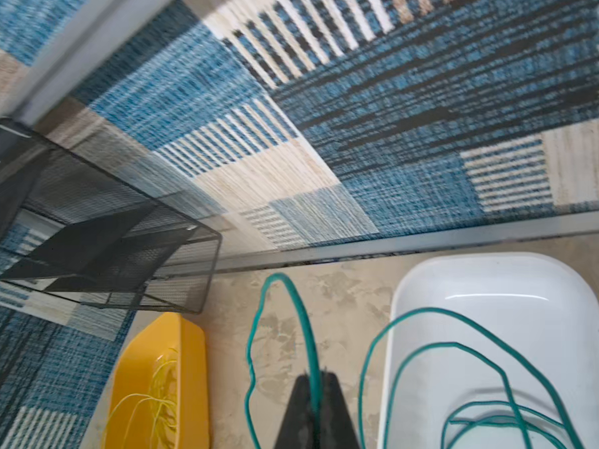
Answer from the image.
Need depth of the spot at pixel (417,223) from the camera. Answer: 44.7 centimeters
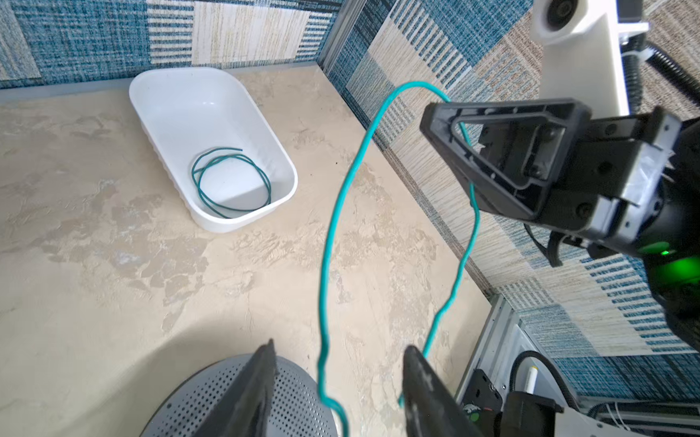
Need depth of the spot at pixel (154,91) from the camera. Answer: 37.6 centimeters
